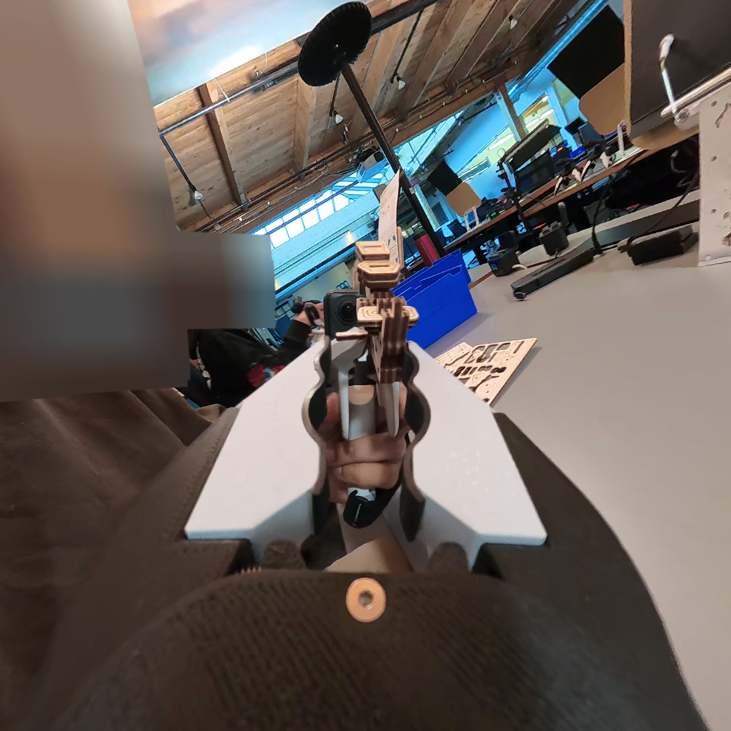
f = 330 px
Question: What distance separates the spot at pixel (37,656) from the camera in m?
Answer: About 0.148 m from the camera.

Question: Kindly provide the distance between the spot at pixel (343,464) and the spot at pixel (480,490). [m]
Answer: Around 0.185 m, point to point.

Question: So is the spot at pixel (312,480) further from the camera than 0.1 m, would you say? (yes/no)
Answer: No

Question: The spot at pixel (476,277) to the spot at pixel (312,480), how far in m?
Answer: 1.070 m

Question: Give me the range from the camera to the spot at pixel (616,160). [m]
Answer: Roughly 1.727 m from the viewpoint.

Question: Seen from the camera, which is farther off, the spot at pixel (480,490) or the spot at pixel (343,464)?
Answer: the spot at pixel (343,464)

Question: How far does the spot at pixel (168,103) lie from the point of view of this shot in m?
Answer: It's about 3.382 m away.

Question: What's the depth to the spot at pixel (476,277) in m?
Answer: Estimated at 1.035 m.

